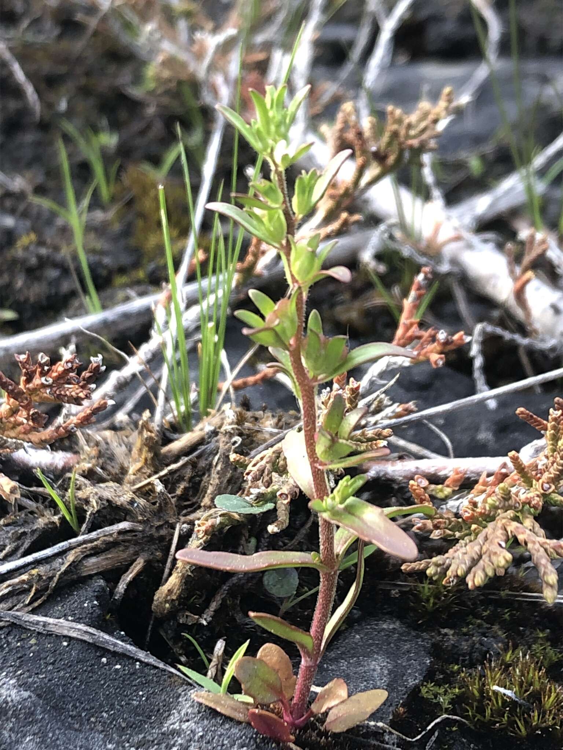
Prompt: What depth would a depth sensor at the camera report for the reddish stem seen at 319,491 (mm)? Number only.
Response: 132

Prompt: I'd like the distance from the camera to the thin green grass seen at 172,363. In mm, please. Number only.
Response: 176

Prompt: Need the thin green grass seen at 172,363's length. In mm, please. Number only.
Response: 49

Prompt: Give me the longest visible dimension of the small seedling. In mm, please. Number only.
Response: 93

